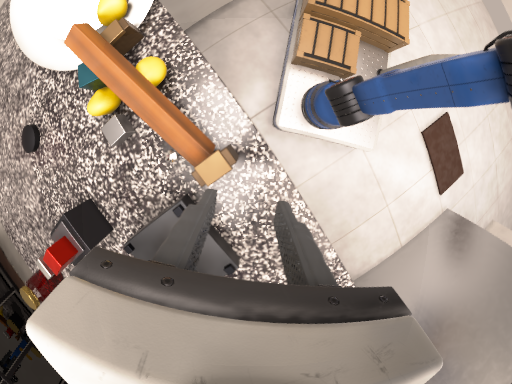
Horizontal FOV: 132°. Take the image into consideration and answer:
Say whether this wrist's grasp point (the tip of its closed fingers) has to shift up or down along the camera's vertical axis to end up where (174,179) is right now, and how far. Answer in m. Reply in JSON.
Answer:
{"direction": "up", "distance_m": 0.035}

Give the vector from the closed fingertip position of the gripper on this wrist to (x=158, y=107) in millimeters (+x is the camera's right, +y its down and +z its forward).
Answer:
(-123, -129, 60)

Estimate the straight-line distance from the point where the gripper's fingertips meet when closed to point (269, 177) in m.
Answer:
0.169

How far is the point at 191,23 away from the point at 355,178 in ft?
4.546

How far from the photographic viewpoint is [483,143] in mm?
1255

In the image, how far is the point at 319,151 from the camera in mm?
1283

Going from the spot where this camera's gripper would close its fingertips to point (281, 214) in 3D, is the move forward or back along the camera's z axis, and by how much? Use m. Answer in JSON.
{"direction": "back", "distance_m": 0.029}

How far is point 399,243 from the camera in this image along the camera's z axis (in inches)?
59.09

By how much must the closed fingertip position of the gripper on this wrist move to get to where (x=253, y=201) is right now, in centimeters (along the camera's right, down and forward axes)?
(0.5, 0.3, 17.4)

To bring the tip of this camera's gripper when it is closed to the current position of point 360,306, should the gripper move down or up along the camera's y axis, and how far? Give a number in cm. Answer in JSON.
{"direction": "down", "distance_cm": 2.9}

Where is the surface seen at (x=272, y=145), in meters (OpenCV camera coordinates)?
(0.096, -0.270, 1.268)

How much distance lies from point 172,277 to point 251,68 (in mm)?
1293

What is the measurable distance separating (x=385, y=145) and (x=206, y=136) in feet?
4.405

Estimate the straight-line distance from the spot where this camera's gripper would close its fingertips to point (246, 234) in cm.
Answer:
20.3

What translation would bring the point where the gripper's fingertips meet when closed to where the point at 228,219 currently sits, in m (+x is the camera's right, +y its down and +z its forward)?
(-0.039, 0.035, 0.183)

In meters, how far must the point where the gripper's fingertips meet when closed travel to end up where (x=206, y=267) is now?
0.223

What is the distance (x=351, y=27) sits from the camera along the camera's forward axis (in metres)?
0.747

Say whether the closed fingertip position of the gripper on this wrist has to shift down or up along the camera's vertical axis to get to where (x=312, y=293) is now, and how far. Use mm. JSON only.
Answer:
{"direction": "down", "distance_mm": 23}

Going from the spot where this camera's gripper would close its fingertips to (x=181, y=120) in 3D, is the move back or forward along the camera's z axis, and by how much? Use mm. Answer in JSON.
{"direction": "forward", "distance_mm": 88}

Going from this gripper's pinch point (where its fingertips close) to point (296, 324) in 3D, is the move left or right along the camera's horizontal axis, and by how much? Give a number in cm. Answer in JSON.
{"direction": "right", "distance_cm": 2.2}
